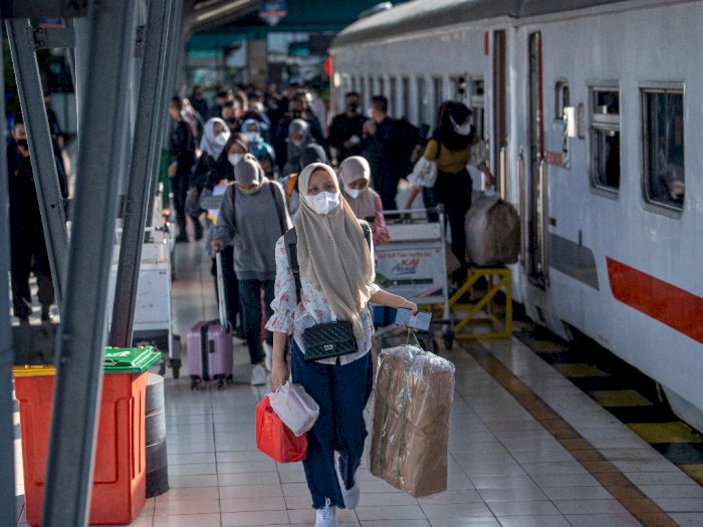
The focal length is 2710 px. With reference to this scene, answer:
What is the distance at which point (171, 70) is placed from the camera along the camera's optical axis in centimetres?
2479

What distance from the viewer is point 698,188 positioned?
557 inches

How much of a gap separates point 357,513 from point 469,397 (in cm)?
488

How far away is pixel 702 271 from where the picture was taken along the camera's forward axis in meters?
14.0

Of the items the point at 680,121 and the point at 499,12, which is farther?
the point at 499,12

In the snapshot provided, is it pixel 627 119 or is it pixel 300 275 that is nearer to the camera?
pixel 300 275

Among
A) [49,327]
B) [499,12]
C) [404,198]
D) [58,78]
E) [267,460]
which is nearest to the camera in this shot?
[49,327]

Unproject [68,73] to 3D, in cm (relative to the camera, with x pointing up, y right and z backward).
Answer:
(409, -609, -5841)

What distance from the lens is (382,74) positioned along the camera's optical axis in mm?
39693

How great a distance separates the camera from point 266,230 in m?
18.1

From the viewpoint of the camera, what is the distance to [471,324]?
22520 mm

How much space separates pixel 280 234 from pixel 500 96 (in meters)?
6.24

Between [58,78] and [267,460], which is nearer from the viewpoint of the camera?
[267,460]

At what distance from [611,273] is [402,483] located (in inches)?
241

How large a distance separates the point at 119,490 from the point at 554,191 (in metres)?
8.82

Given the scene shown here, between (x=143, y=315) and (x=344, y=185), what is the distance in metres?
1.69

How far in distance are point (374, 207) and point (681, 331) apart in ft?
12.9

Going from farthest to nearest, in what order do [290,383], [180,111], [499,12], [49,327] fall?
[180,111]
[499,12]
[290,383]
[49,327]

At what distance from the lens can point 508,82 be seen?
2316 centimetres

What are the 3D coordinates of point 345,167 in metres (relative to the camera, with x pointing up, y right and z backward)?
(0.65, -0.04, -18.25)

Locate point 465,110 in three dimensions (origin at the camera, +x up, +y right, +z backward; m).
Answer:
(1.30, 0.97, -23.06)

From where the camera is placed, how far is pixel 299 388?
11.7 metres

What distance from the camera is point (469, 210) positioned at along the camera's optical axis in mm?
21459
